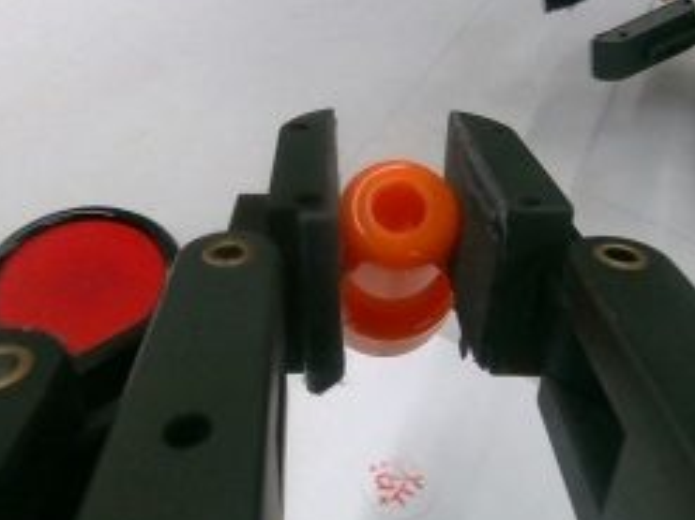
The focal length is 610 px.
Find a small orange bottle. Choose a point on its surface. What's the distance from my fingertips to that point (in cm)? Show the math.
Where the fingertips would meet: at (376, 195), depth ~ 10.8 cm
Small orange bottle: at (400, 215), depth ~ 10.3 cm
Ahead = object depth - fingertip depth = 10.3 - 10.8 = -0.5 cm
Right of the fingertips ~ 0.4 cm
Down from the fingertips ~ 0.3 cm
Total distance = sqrt(ahead**2 + right**2 + down**2) = sqrt((-0.5)**2 + 0.4**2 + 0.3**2) = 0.7 cm
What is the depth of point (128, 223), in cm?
22.2
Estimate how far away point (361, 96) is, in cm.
30.6
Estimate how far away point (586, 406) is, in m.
0.08
